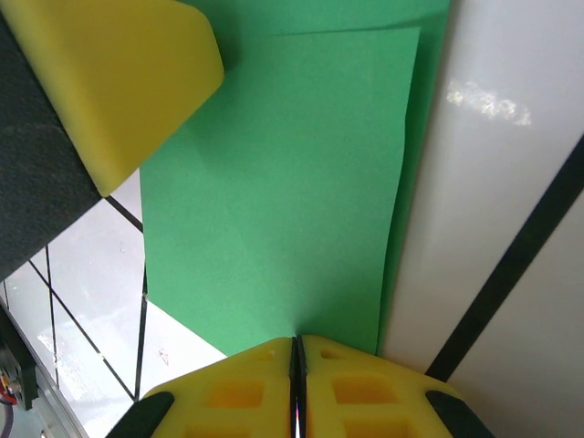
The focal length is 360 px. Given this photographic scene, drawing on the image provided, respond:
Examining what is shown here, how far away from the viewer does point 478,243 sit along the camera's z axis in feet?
0.203

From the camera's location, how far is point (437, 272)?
68 millimetres

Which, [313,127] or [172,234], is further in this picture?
[172,234]

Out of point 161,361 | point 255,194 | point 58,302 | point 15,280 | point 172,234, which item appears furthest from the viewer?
point 15,280

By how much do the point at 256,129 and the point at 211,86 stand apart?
14 millimetres

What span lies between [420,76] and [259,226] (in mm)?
51

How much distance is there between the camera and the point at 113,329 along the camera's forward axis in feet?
0.573

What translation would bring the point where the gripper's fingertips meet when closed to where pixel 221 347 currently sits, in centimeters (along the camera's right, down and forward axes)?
(-2.5, 0.7, 2.6)

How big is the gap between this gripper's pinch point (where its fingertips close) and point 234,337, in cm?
2.8

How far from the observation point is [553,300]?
0.186 ft

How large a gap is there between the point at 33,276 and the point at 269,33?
25.1cm

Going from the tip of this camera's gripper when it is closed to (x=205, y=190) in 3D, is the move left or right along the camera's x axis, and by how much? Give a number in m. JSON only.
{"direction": "left", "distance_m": 0.027}

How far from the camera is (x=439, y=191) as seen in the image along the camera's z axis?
0.210 feet

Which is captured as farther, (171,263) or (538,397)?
(171,263)

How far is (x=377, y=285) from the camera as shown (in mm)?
76

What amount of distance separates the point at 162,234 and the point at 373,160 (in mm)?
83

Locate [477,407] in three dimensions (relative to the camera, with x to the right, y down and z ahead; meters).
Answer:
(0.036, 0.036, 0.069)

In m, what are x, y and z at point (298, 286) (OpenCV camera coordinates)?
(0.002, 0.016, 0.091)

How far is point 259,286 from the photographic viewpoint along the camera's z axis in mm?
100

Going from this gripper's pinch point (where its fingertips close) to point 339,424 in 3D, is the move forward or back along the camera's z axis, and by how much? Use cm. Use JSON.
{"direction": "back", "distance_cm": 3.8}

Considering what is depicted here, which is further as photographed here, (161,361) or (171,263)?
(161,361)

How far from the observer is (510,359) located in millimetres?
63

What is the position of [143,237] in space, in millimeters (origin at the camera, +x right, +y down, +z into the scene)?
(-55, 5, 133)

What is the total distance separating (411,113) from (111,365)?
0.638 feet

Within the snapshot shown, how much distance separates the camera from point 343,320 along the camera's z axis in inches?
3.32

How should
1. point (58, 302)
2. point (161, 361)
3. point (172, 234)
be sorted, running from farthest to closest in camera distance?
point (58, 302)
point (161, 361)
point (172, 234)

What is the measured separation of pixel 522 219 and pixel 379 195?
2.4cm
